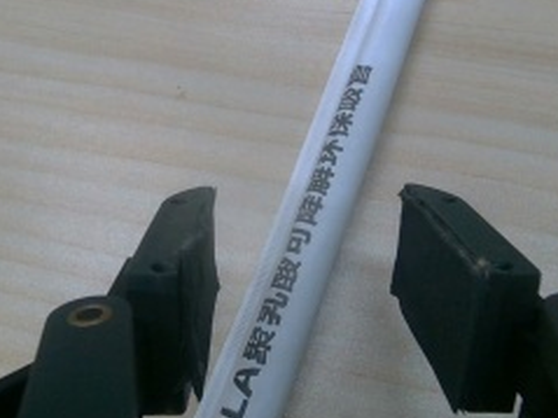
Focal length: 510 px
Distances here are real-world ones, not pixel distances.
How far off is pixel (528, 216) from pixel (356, 349)? A rough figure will do. Reply in plain English.
Around 6 centimeters.
How far off is pixel (108, 8) from pixel (131, 50)? A rough figure will do. Reply in plain English.
Around 2 centimeters.
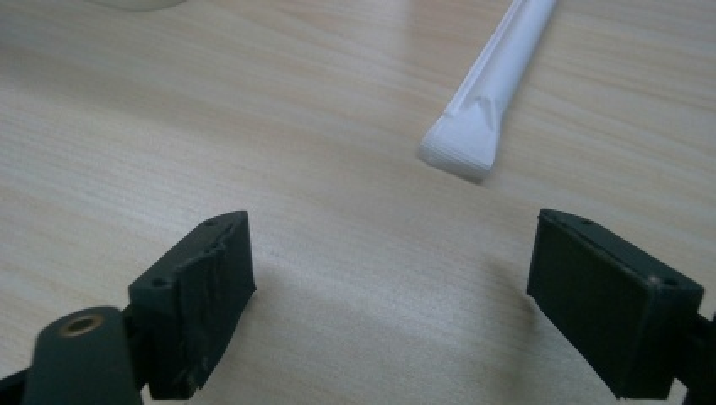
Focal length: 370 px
How far off is pixel (374, 286) from pixel (656, 375)? A rough figure will do. Reply in plain English.
Around 6 centimeters.
How far off is pixel (276, 191) from pixel (242, 282)? A rough figure will do. Reply in plain English.
Around 4 centimeters.
